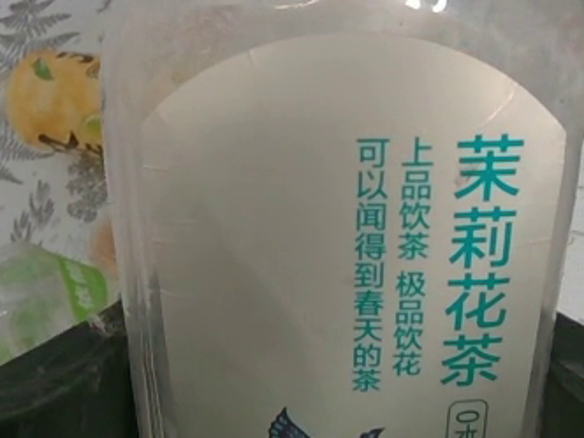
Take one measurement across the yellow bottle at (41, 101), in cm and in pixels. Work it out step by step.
Physical size: about 5.7 cm
Opposite edges: (41, 51), (41, 148)
Size in pixels = 148 - 51 = 97 px
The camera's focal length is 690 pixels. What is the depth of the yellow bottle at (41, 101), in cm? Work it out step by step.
Depth = focal length * physical size / size in pixels = 690 * 5.7 / 97 = 40.5 cm
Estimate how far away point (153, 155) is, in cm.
7.2
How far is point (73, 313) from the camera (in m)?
0.310
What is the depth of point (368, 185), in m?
0.068
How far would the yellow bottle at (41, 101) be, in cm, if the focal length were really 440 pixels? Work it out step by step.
Depth = focal length * physical size / size in pixels = 440 * 5.7 / 97 = 25.9 cm
